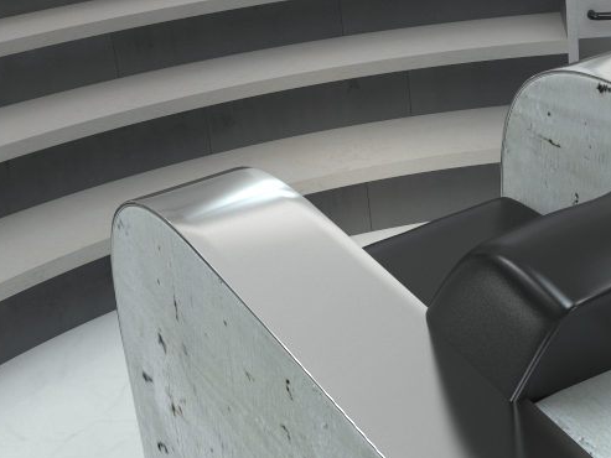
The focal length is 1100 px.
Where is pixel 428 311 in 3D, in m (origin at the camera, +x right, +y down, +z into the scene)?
(0.12, 0.08, 1.06)

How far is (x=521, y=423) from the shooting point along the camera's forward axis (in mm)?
952

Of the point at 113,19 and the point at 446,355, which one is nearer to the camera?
the point at 446,355

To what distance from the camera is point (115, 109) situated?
9.25 feet

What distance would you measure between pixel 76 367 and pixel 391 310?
1374 millimetres

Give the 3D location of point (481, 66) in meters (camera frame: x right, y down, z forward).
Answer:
(0.48, -0.45, 2.99)

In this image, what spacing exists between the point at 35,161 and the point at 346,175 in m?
0.76

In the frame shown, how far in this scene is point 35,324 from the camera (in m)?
2.41

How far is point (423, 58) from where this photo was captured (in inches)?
117

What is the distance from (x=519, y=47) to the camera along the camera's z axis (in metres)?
2.96

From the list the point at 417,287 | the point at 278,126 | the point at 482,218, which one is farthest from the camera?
the point at 278,126

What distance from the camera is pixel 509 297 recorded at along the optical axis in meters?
0.93

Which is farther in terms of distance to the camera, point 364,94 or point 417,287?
point 364,94

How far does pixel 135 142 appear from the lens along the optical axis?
283 centimetres

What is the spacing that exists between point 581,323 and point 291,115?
2123mm

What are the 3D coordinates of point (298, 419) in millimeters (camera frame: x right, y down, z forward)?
(-7, 178, 1050)

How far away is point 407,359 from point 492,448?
0.13 metres

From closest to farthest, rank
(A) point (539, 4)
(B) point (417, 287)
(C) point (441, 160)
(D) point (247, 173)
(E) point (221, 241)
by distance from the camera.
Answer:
(E) point (221, 241)
(D) point (247, 173)
(B) point (417, 287)
(C) point (441, 160)
(A) point (539, 4)

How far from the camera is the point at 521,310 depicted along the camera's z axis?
3.01 ft

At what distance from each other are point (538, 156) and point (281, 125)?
1.38 meters

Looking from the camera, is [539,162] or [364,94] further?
[364,94]

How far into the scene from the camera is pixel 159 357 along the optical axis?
4.49 feet

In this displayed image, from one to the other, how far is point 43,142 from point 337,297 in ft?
5.81
